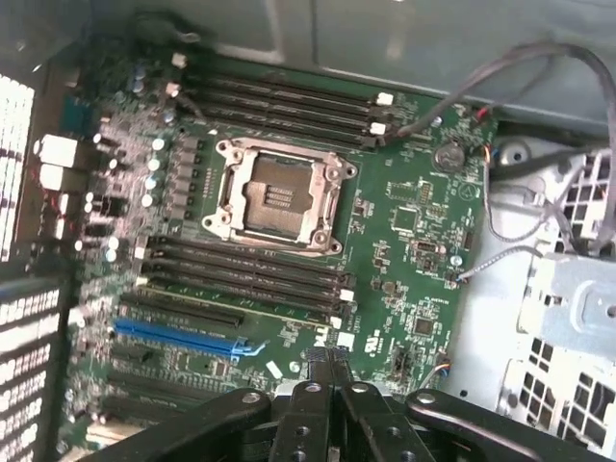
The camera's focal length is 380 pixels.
<question>Can you tell how far the motherboard at (x=404, y=241) is from the camera?</question>
<answer>0.275 m.</answer>
<question>Please give distance of the CPU socket at (x=274, y=197) from the motherboard at (x=404, y=241).</question>
<answer>0.099 m.</answer>
<question>Compute the norm of the vector from pixel (x=301, y=73) to pixel (x=369, y=123).</question>
<answer>0.061 m.</answer>
<question>At what distance from the camera does pixel (x=369, y=123) appear?</question>
<answer>0.264 m.</answer>
<question>depth of the CPU socket at (x=274, y=197)</question>
<answer>0.274 m.</answer>
<question>Depth estimate for pixel (x=301, y=73), please.</question>
<answer>0.271 m.</answer>
